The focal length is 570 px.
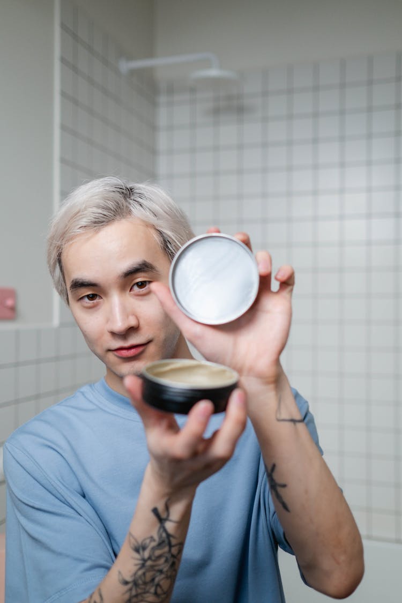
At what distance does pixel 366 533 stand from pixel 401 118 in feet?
6.66

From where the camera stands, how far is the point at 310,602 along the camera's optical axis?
2.07m

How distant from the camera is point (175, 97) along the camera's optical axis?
10.2ft

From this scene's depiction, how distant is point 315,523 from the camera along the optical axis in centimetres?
79

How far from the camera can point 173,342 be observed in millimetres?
1035

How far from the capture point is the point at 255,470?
1.02 meters

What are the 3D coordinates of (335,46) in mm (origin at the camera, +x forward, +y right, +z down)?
(2842, 672, -1277)

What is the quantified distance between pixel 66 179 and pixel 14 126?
0.33m

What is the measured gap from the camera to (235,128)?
3.01 metres

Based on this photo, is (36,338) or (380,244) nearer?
(36,338)

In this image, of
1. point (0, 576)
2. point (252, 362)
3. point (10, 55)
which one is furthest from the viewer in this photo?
point (10, 55)

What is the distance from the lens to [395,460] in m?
2.77

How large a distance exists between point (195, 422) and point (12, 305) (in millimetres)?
1556

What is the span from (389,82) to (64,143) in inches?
63.4

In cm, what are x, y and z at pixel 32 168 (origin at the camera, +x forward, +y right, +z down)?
(212, -63, -50)

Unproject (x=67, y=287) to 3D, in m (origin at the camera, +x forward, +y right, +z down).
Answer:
(1.04, -0.24, -0.03)

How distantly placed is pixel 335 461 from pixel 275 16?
89.7 inches

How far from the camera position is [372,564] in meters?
2.53

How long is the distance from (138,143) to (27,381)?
1.46m

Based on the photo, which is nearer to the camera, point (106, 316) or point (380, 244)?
point (106, 316)

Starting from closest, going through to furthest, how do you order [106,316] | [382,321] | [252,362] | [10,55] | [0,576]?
1. [252,362]
2. [106,316]
3. [0,576]
4. [10,55]
5. [382,321]

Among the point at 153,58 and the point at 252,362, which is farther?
the point at 153,58

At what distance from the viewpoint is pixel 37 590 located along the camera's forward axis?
2.86 feet
